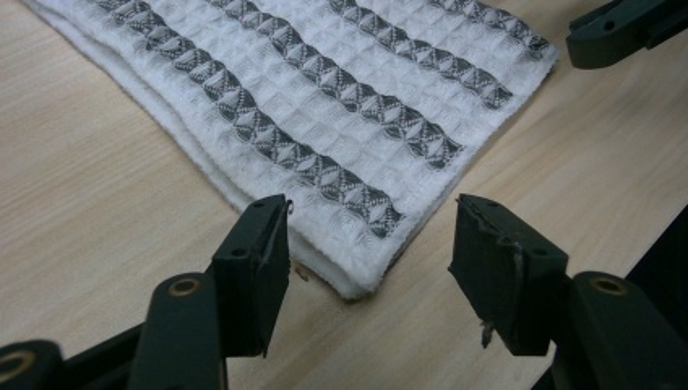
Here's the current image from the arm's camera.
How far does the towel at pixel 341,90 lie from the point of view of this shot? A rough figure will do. 0.14 metres
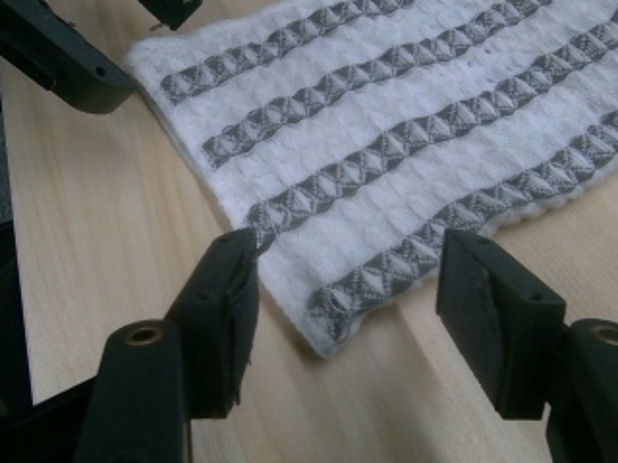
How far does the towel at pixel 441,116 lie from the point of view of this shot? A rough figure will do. 0.16 metres
